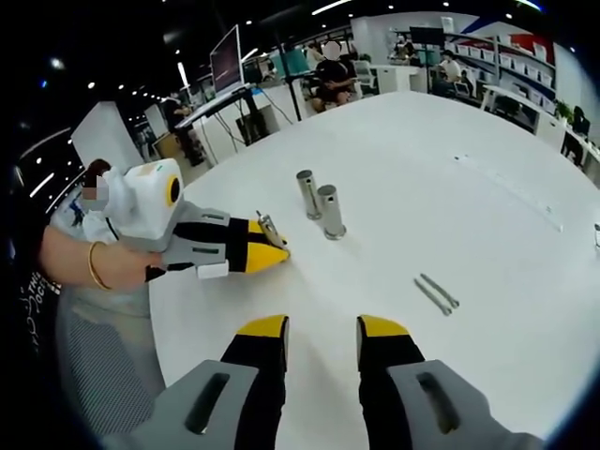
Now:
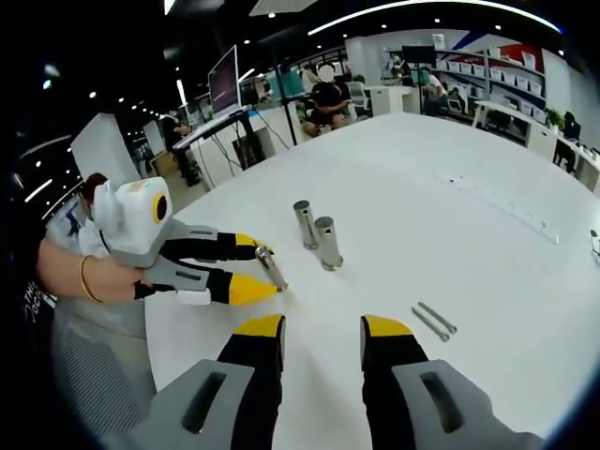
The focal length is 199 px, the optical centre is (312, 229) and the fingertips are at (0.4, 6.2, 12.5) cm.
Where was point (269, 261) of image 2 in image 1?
[272, 229]
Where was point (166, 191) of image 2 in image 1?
[178, 173]
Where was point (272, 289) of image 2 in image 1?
[274, 259]
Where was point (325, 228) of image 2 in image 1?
[328, 196]
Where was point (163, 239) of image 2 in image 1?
[175, 222]
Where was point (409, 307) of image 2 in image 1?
[411, 278]
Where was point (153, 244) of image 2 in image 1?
[166, 228]
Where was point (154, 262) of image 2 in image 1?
[167, 246]
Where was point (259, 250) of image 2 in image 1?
[262, 219]
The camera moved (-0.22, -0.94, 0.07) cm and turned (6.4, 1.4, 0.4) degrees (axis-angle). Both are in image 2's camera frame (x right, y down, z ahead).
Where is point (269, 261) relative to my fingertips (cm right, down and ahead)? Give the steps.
In image 1: (272, 229)
Lens distortion: small
Without the rotation = (272, 229) rotated by (-6.4, -1.4, -0.4) degrees = (267, 252)
Parallax in y = 252 - 261 = -9 px, too small to triangulate
Depth ≈ 19.0 cm
Right of the camera = (x - centre x) · depth / focal length = (269 - 312) · 19.0 / 199 = -4.1 cm
Down from the camera = (y - centre y) · depth / focal length = (261 - 229) · 19.0 / 199 = 3.1 cm
Offset = (right, down, depth) - fingertips = (-4.1, 3.1, 19.0) - (0.4, 6.2, 12.5) = (-4.5, -3.1, 6.5) cm
Between the fingers? no
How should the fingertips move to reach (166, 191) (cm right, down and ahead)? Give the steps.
In image 1: (178, 173)
Lens distortion: too large to triangulate
Depth ≈ 14.8 cm
Right of the camera ≈ -13.8 cm
Down from the camera ≈ -3.5 cm
Offset = (right, down, depth) - fingertips = (-13.8, -3.5, 14.8) - (0.4, 6.2, 12.5) = (-14.2, -9.7, 2.3) cm
Between the fingers? no
